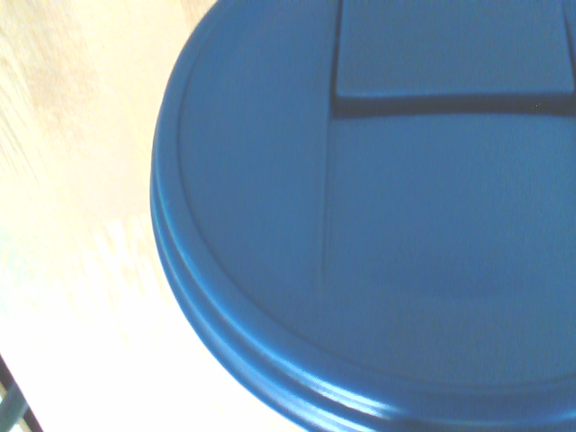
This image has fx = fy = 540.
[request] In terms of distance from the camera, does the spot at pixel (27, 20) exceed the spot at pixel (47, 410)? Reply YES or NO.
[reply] NO
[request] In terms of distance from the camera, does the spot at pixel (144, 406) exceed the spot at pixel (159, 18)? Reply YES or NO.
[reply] YES
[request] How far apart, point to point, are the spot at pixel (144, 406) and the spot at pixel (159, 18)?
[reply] 12.7 inches
